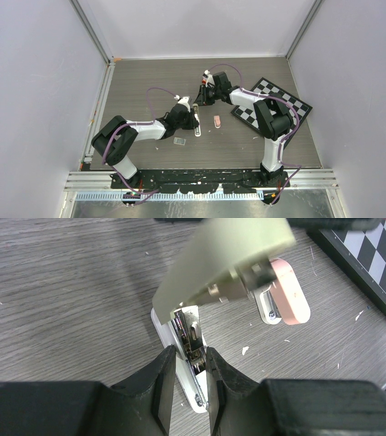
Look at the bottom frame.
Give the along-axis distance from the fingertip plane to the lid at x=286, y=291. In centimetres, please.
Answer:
5.5 cm
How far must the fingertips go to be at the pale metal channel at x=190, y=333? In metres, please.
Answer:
0.017 m
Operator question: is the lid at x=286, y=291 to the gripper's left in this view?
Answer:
No
